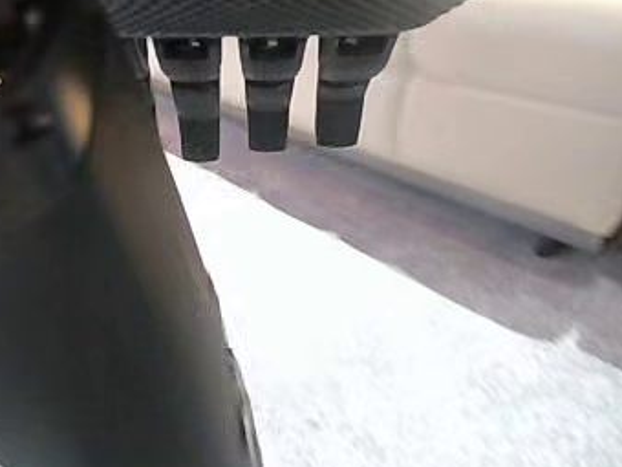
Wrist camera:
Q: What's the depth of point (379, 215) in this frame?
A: approximately 0.936 m
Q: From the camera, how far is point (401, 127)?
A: approximately 0.840 m
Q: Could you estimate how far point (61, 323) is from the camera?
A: approximately 0.064 m
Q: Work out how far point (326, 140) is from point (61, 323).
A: approximately 0.095 m
